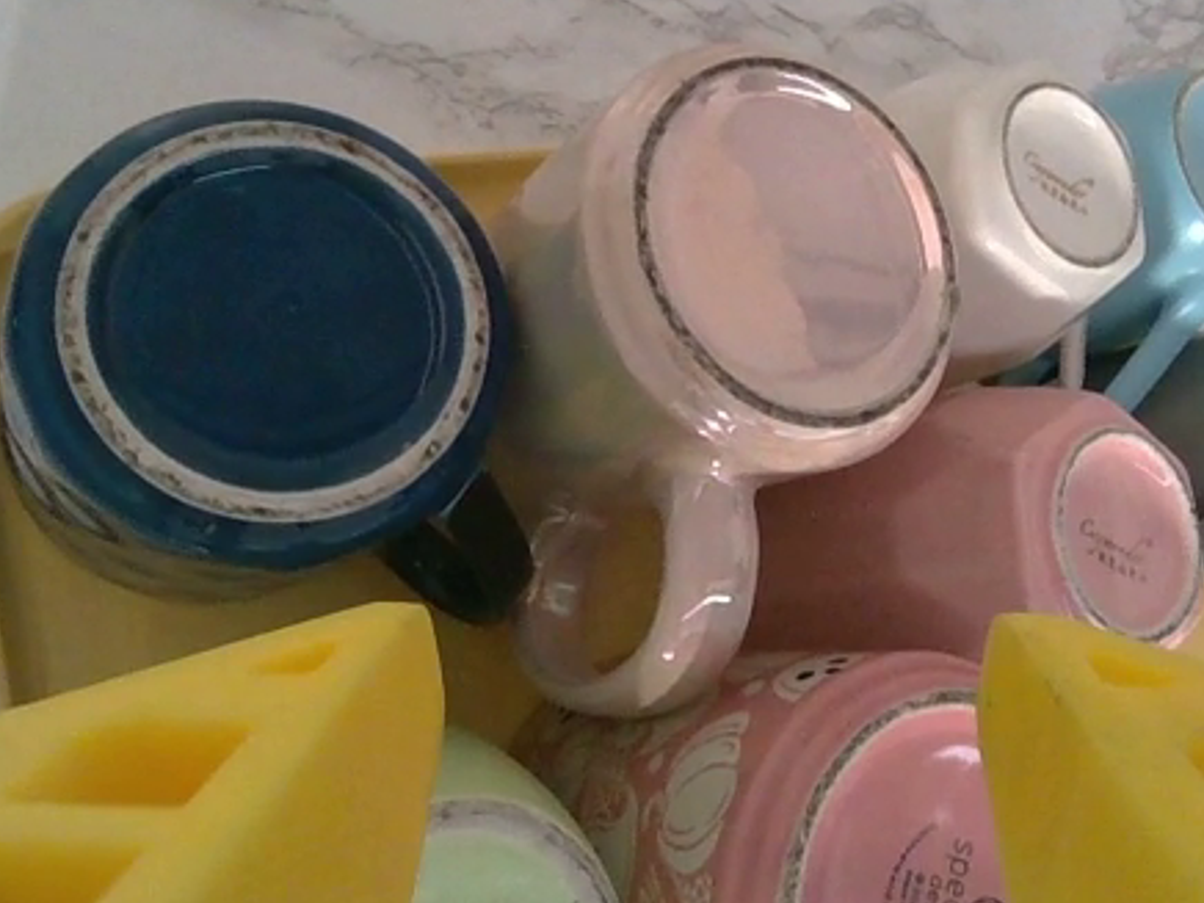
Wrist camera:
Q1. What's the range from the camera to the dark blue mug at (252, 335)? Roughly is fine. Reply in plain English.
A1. Approximately 18 cm.

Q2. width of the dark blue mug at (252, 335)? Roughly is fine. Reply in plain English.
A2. Close to 8 cm.

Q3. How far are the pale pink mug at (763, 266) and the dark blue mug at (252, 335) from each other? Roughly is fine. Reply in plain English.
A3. roughly 9 cm

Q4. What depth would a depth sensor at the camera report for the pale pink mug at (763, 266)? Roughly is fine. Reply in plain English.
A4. Roughly 20 cm.

